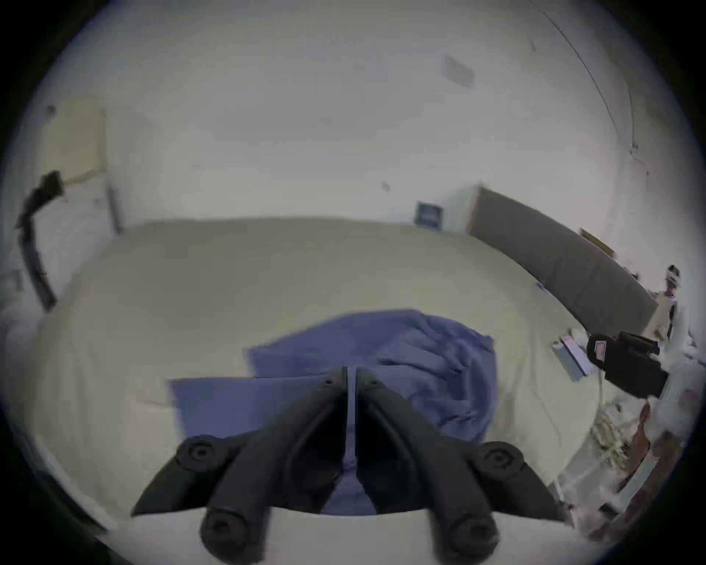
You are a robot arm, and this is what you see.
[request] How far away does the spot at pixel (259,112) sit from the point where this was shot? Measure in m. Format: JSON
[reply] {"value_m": 0.662}
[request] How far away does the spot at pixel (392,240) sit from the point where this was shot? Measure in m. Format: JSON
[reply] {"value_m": 0.840}
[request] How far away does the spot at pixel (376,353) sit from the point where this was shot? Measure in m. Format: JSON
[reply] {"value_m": 0.348}
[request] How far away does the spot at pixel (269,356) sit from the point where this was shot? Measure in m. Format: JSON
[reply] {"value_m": 0.315}
